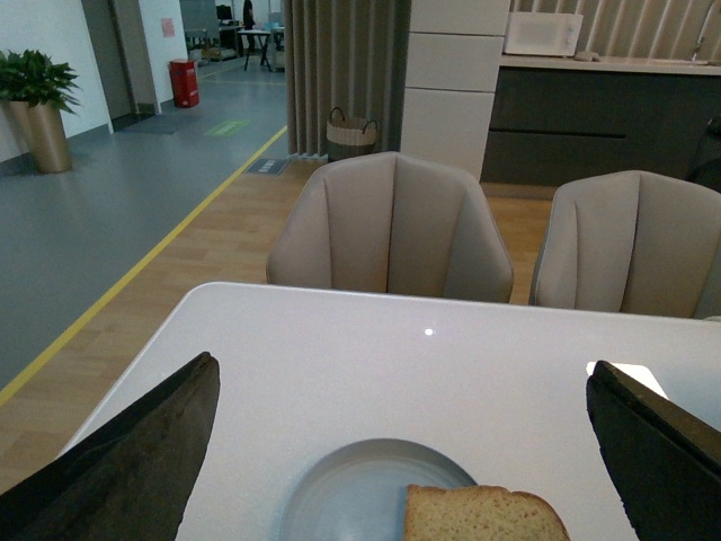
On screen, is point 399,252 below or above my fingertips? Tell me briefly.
Point 399,252 appears above the fingertips in the camera image.
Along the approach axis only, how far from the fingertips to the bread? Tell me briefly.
About 16.1 cm along the axis.
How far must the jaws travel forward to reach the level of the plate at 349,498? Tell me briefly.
19.6 cm.
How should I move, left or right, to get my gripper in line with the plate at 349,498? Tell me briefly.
Left.
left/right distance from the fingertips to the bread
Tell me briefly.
About 8.9 cm right, I think.
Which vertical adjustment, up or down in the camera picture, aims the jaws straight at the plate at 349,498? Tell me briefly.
Down, in the camera frame.
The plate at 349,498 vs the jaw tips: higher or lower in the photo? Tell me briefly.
In the photo, the plate at 349,498 appears lower than the jaw tips.
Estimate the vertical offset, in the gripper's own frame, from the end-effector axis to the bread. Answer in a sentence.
I'd say 31.0 cm down.
